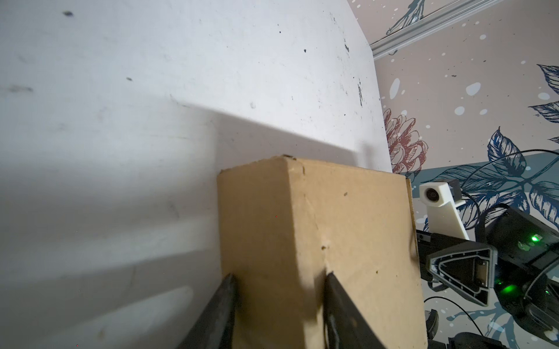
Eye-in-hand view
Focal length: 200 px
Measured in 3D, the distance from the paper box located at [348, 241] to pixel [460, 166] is 69.7 cm.
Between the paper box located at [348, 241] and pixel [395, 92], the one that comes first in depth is the paper box located at [348, 241].
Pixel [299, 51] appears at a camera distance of 21.4 cm.
